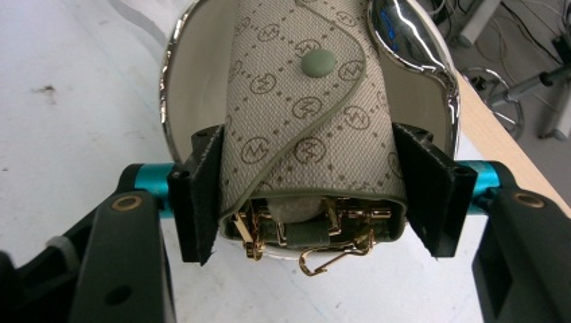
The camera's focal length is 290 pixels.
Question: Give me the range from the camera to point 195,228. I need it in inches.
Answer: 3.1 inches

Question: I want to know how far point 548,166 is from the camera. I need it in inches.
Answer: 50.3 inches

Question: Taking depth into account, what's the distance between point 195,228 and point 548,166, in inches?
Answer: 66.3 inches

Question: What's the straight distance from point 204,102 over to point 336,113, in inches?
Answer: 3.2 inches

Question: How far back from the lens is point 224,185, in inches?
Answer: 3.6 inches

